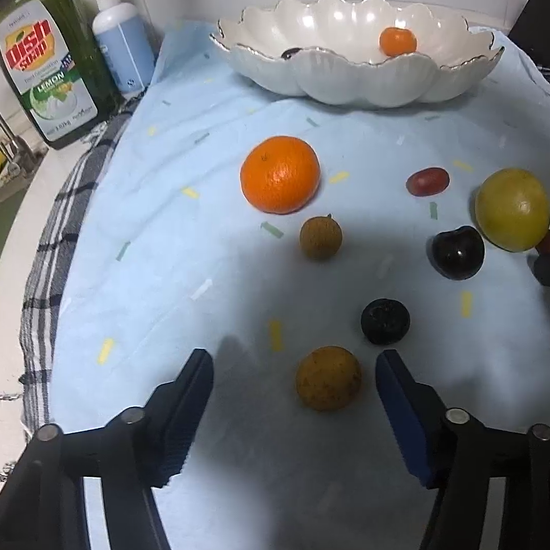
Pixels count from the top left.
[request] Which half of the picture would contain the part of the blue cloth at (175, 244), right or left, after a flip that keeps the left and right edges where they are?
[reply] left
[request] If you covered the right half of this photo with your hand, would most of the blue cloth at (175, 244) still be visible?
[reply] yes
